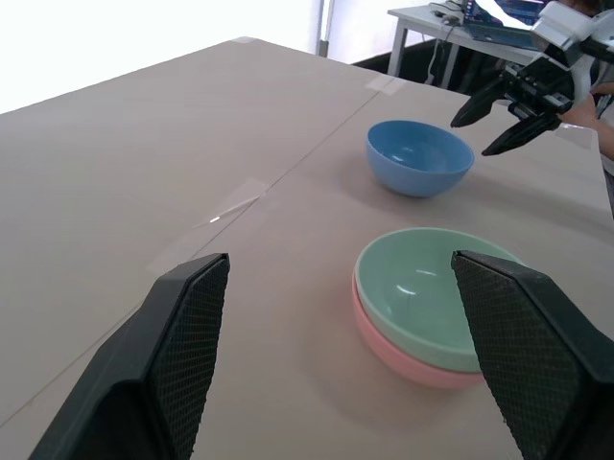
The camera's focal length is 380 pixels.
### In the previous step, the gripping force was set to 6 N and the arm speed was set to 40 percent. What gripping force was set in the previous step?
The gripping force was set to 6 N.

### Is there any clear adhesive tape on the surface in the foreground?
Yes, there is.

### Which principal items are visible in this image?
Three bowls, tables, a laptop and robotic grippers.

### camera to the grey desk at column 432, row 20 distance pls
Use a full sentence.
From the look of it, the grey desk at column 432, row 20 is 126.8 cm from the camera.

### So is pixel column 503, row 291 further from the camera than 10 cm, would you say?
no

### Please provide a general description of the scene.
A light green bowl rests inside a pink bowl on a large greyish-beige table, with a blue bowl standing separately behind them. Two dark gripper fingers frame the foreground, and another black gripper reaches in from the upper right. A white desk with a laptop is visible in the background.

